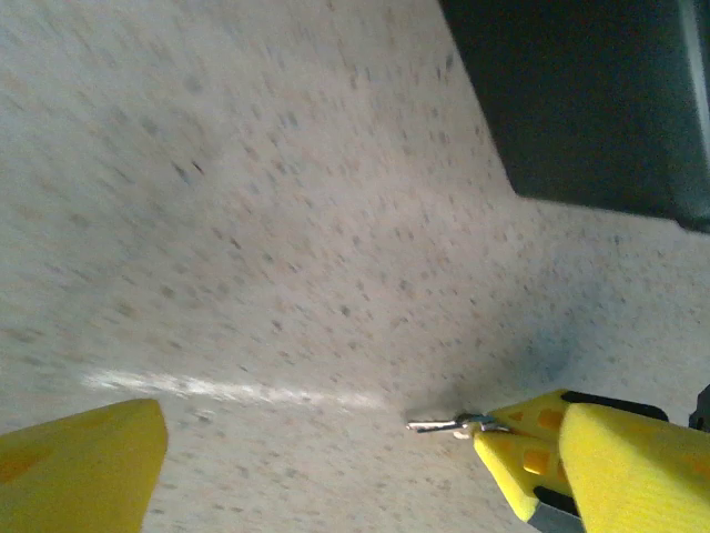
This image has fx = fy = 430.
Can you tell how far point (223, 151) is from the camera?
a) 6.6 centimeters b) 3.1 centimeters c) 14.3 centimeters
c)
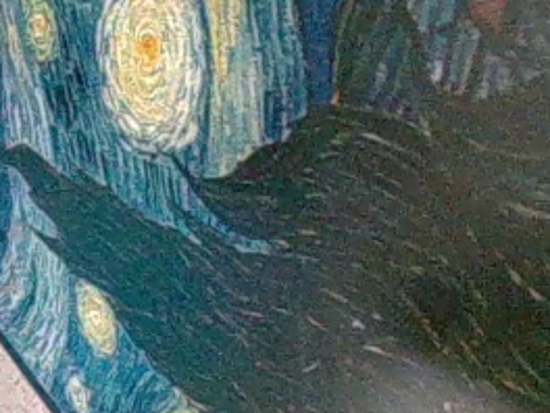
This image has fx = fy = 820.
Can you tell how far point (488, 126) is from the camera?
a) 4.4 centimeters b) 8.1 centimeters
b)
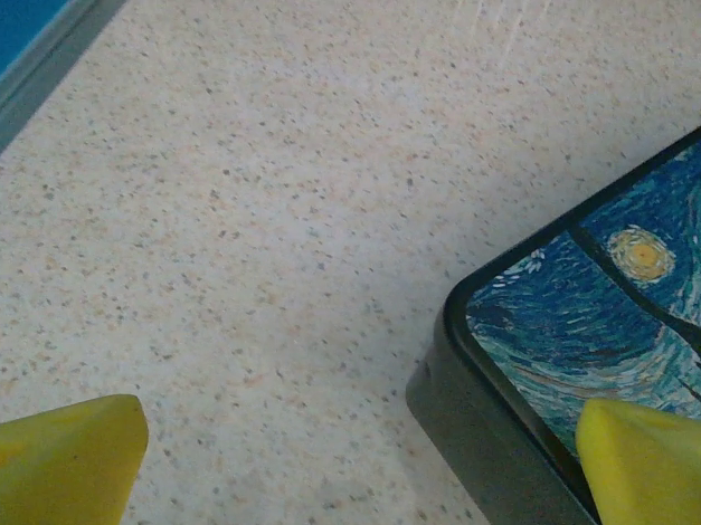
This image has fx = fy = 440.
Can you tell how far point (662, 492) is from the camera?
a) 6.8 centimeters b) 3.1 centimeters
a)
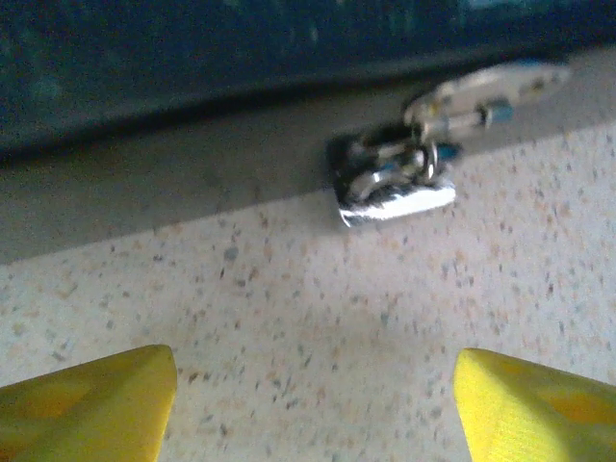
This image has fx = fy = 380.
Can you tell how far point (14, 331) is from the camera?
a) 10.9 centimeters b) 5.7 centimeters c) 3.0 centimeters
a)
